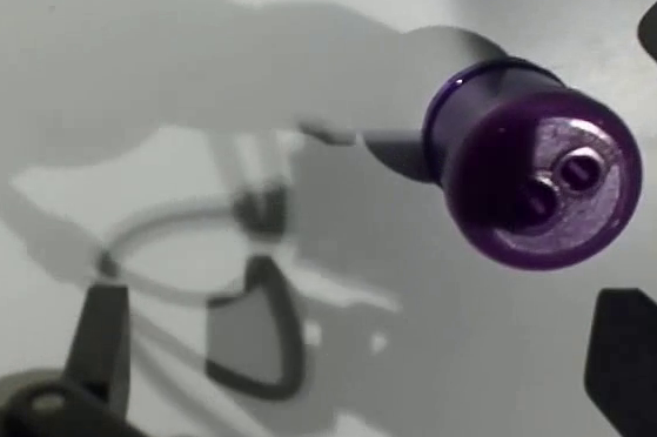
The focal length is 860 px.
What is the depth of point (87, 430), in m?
0.11
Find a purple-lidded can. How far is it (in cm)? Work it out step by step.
Pixel: (533, 154)
Edges: (477, 248), (574, 89)
Span in the image = √((574 - 477)² + (248 - 89)²) = 186 px
Real span ≈ 4.3 cm
Depth = focal length · real span / span in the image = 860 · 4.3 / 186 = 19.9 cm
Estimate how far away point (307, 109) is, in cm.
26.5
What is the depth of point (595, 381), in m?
0.16
